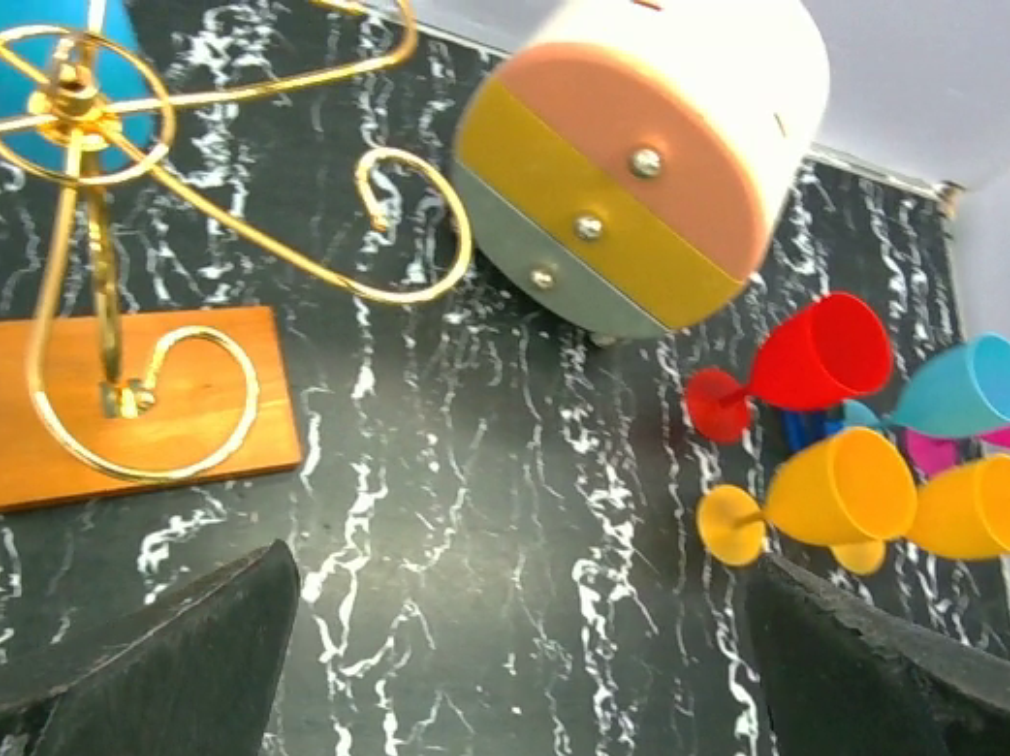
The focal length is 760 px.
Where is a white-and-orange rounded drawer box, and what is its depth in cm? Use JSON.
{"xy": [629, 150], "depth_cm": 48.5}
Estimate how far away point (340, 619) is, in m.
0.536
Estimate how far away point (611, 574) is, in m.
0.632
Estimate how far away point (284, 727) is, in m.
0.504
